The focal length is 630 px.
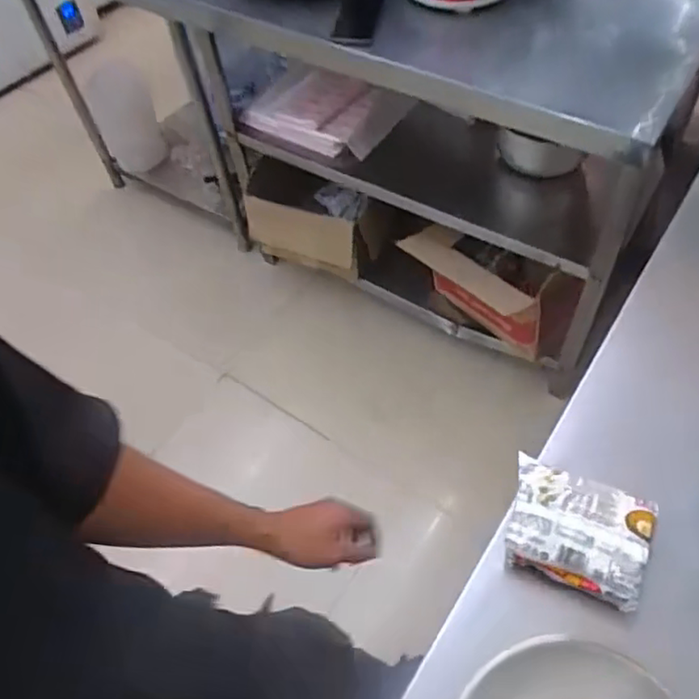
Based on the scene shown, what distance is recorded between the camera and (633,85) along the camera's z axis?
1284 mm

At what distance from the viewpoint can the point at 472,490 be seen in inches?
78.13

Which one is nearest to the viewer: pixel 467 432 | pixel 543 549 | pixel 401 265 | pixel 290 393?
pixel 543 549

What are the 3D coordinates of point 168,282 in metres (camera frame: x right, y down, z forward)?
(-0.728, -0.273, 2.557)

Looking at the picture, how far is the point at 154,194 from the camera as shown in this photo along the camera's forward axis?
8.000 feet

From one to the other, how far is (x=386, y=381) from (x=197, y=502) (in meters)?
1.72

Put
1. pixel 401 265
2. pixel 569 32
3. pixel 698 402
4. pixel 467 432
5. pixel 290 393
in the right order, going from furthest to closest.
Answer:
pixel 290 393
pixel 467 432
pixel 401 265
pixel 569 32
pixel 698 402

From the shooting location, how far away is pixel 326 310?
2.36 metres

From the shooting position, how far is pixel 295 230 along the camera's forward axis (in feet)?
5.79

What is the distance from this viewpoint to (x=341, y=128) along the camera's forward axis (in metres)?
1.59

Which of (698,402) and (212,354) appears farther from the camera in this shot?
(212,354)

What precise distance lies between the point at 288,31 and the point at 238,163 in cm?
70.5

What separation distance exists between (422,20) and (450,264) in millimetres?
578

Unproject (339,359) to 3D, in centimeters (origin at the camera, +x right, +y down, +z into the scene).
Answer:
(-3.5, 3.5, 236.1)

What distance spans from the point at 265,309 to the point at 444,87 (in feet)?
4.90

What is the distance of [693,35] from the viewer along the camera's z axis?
1.19 meters

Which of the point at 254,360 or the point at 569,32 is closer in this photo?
the point at 569,32

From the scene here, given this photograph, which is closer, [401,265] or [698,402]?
[698,402]

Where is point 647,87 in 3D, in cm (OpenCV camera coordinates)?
(63.8, -56.0, 128.2)

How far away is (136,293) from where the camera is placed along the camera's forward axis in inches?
101.14

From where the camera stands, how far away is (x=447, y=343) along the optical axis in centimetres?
216.2

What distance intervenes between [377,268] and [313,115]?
1.496 feet

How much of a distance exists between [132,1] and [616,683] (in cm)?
157.4
